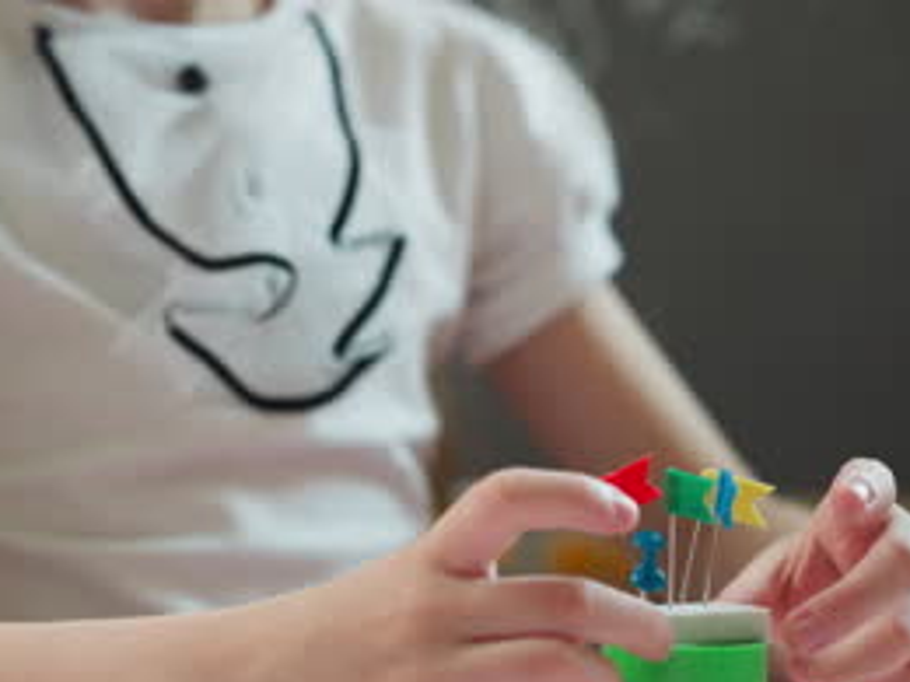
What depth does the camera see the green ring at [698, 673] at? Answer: Somewhere near 0.811 meters.
